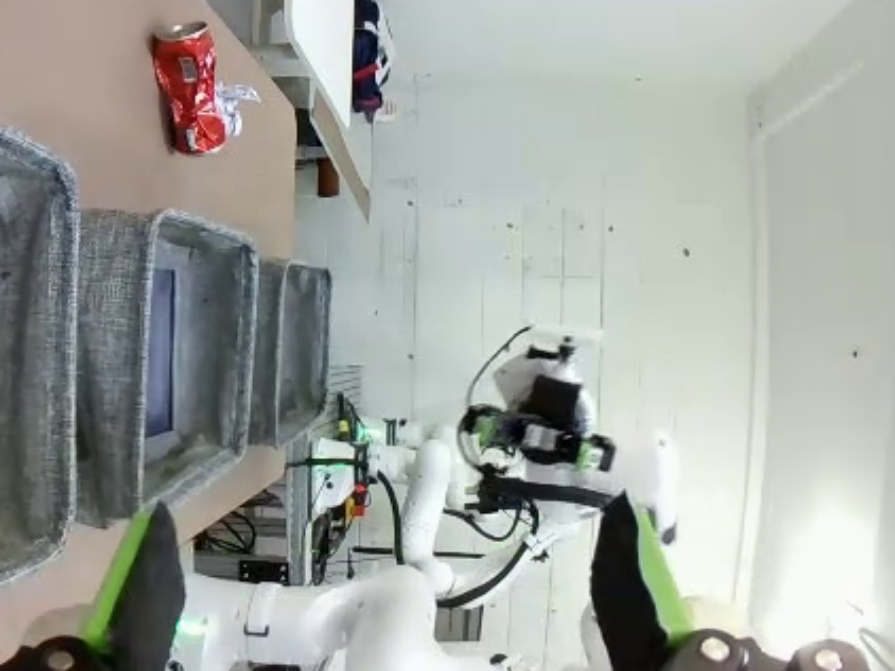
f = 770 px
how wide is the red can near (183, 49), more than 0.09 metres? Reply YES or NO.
NO
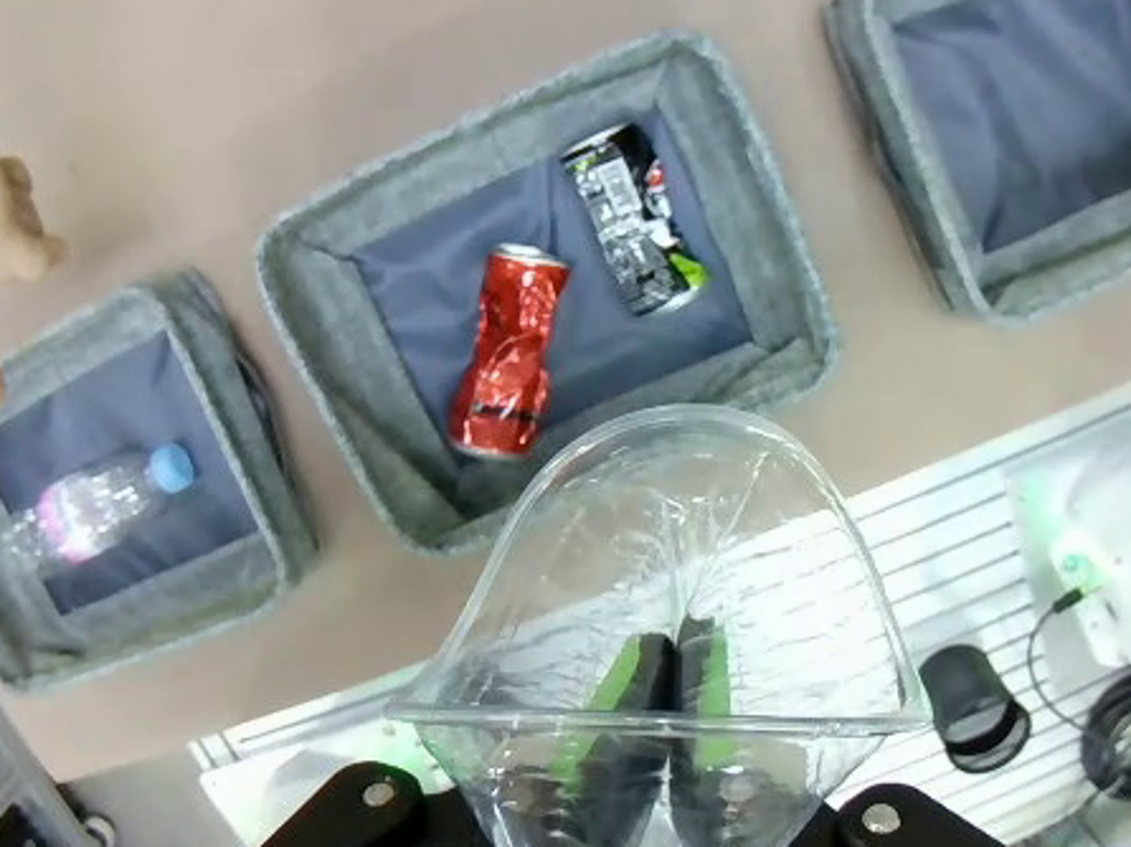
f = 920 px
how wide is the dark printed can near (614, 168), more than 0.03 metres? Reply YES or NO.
YES
